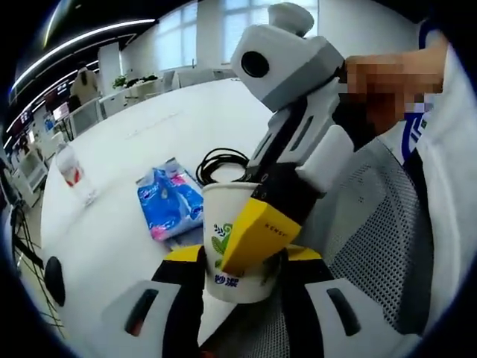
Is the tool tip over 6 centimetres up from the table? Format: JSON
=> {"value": true}
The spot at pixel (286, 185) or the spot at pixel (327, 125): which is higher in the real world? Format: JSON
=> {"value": "spot at pixel (327, 125)"}
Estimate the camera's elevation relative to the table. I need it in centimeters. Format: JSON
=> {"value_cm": 20.5}
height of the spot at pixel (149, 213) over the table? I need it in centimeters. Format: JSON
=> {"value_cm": 2.1}
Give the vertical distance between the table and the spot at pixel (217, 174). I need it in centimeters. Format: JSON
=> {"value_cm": 0.0}
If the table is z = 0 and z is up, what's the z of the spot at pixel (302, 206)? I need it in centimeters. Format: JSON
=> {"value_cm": 14.9}
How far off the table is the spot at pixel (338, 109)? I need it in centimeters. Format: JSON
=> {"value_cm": 18.9}
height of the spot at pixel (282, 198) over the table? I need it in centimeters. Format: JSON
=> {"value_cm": 15.2}
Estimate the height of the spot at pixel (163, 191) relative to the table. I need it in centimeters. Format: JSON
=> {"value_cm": 3.0}
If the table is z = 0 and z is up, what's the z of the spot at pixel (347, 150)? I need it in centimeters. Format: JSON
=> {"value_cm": 17.4}
